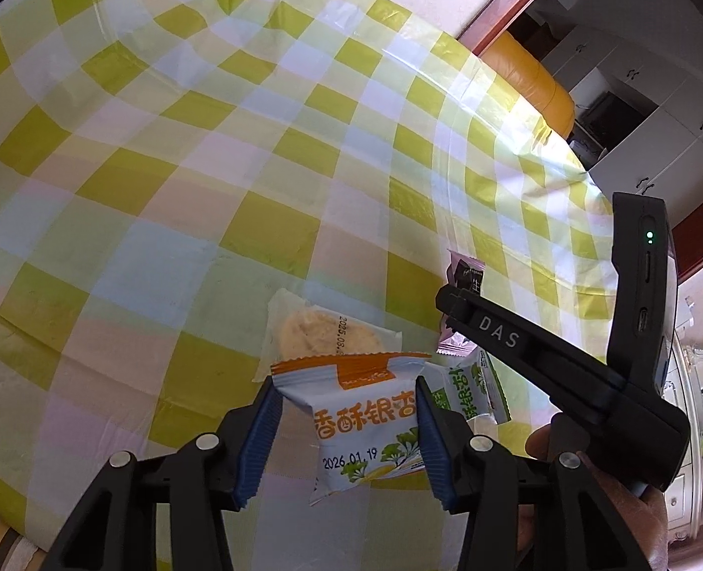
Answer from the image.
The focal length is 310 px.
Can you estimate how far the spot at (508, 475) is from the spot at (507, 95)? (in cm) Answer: 55.2 cm
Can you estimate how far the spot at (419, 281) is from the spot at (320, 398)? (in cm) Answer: 15.8 cm
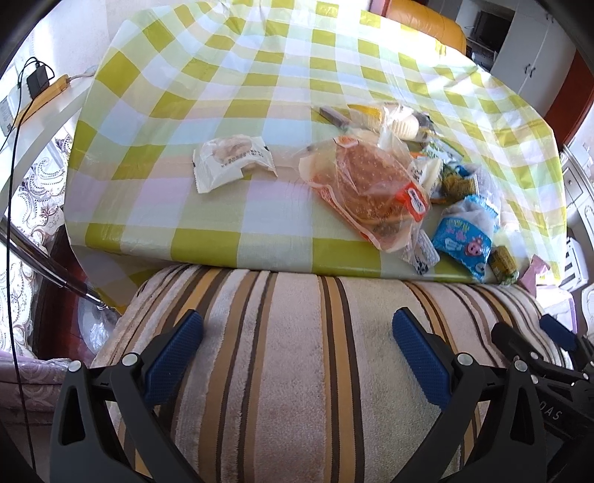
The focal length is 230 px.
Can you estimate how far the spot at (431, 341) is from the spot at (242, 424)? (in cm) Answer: 8.3 cm
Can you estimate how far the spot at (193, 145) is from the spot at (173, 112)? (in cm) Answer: 9.4 cm
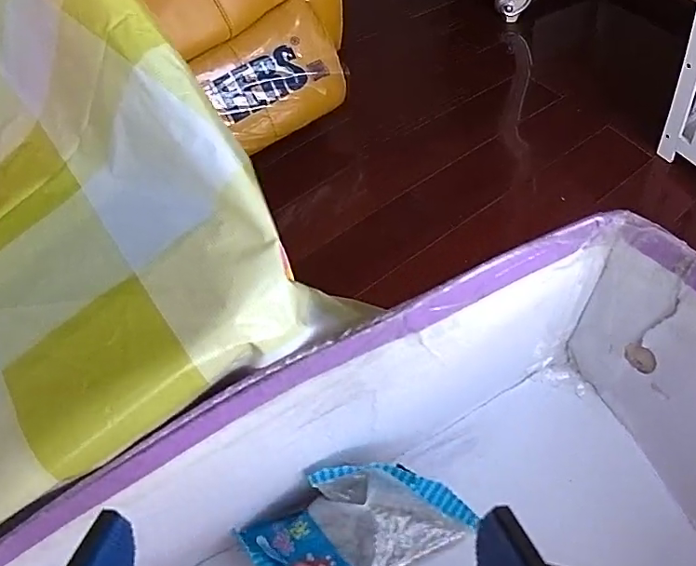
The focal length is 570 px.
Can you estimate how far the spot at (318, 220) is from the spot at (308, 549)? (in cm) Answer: 81.4 cm
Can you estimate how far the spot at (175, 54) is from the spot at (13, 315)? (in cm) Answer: 10.8 cm
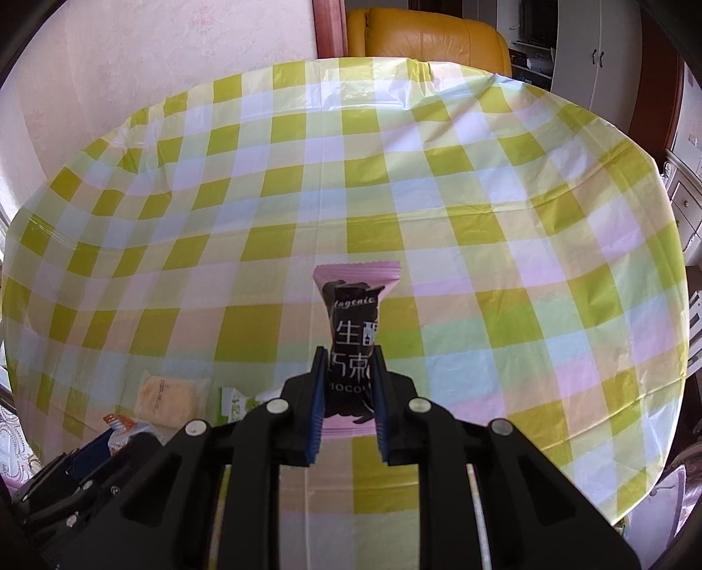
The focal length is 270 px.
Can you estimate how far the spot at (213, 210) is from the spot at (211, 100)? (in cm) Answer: 23.5 cm
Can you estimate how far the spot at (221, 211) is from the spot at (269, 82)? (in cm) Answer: 24.9 cm
